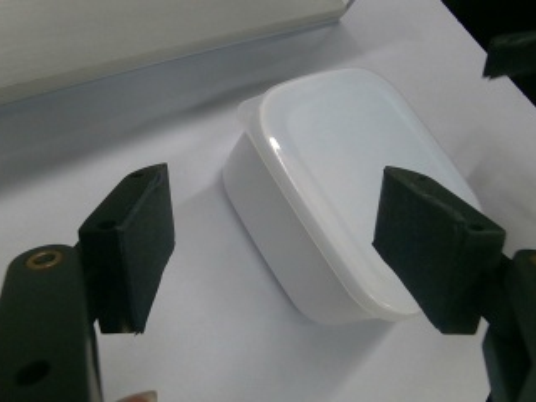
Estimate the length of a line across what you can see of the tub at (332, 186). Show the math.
Real span ≈ 12.2 cm
Edges: (264, 257), (430, 136)
Span in pixels = sqrt((430 - 264)^2 + (257 - 136)^2) = 205 px
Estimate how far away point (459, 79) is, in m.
0.412
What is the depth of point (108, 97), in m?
0.209
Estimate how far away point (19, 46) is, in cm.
18.3
